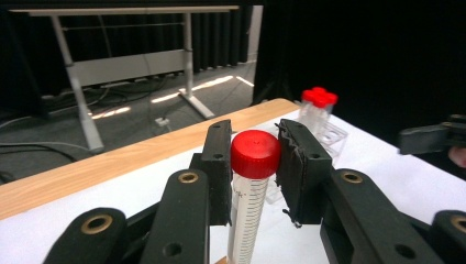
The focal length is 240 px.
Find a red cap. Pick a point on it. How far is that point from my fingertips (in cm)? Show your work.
Where the fingertips would meet: pixel (253, 148), depth ~ 11.4 cm
Red cap: pixel (254, 144), depth ~ 8.9 cm
Forward = object depth - fingertip depth = 8.9 - 11.4 = -2.5 cm
Right of the fingertips ~ -0.2 cm
Down from the fingertips ~ -0.3 cm
Straight-line distance = sqrt(forward**2 + right**2 + down**2) = sqrt((-2.5)**2 + (-0.2)**2 + (-0.3)**2) = 2.5 cm
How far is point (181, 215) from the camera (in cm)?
5.4
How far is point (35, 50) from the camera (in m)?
1.645
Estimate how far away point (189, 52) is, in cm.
170.2
